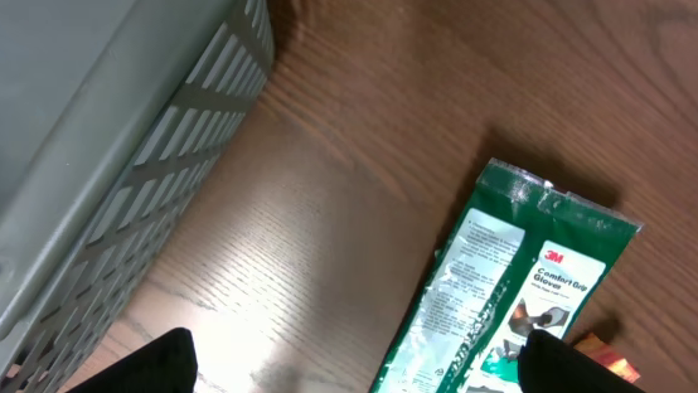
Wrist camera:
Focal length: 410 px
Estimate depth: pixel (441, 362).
Around 14.4 in.
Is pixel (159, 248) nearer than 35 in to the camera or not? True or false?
True.
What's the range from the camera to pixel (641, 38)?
About 14.0 in.
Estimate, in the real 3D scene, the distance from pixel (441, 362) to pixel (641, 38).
Around 13.3 in.
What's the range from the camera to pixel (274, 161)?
I'd estimate 14.5 in.
